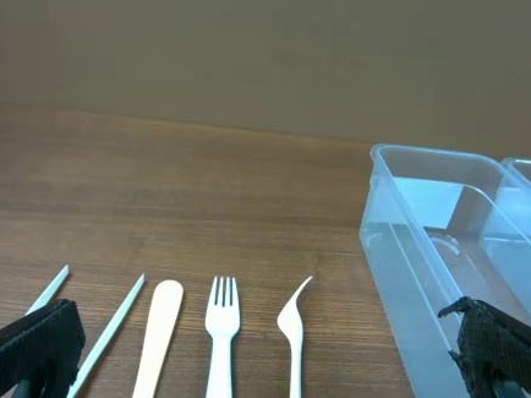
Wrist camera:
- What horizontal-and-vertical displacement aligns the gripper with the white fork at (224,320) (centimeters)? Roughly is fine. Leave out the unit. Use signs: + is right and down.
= -4, 16
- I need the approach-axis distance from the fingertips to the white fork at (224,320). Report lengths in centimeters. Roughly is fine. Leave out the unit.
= 15
